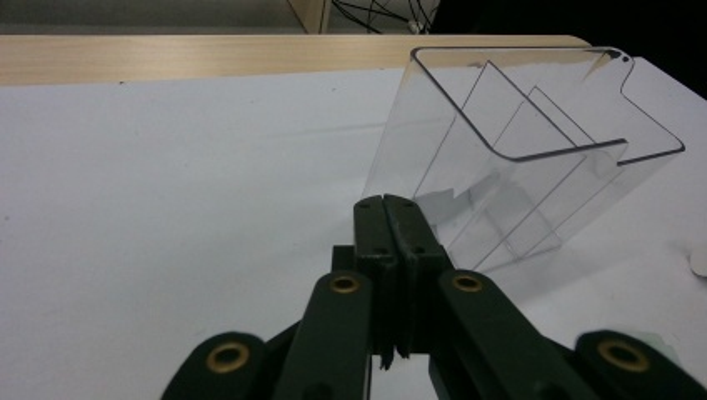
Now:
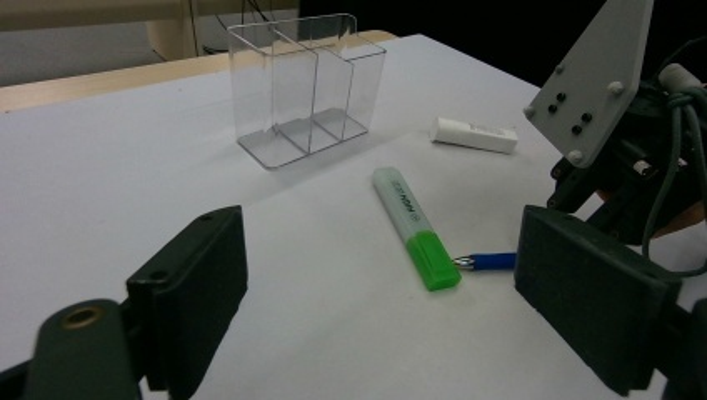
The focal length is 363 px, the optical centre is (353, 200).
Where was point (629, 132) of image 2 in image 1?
moved
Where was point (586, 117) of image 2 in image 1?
moved
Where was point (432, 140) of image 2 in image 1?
[694, 277]
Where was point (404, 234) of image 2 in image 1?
out of view
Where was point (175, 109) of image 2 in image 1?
[325, 123]
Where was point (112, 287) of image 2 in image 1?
out of view
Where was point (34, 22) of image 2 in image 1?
out of view
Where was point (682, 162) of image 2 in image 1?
moved
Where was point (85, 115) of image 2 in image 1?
[211, 109]
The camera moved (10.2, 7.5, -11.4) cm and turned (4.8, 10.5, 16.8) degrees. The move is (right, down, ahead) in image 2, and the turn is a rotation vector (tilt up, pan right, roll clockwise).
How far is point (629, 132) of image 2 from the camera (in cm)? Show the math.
Same point in image 1: it moved, so can't triangulate
Depth ≈ 20.3 cm
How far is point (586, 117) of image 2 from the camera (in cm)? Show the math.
Same point in image 1: it moved, so can't triangulate
Depth ≈ 21.2 cm
